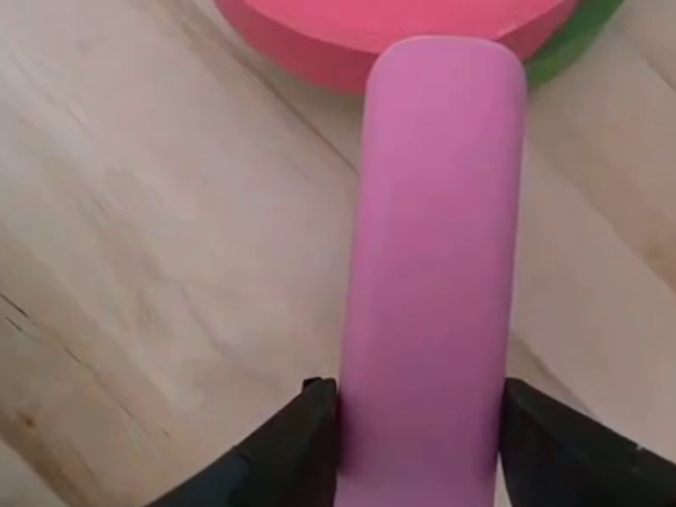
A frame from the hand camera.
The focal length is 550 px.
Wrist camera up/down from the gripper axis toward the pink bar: up
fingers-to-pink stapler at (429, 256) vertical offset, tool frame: 1.2 inches up
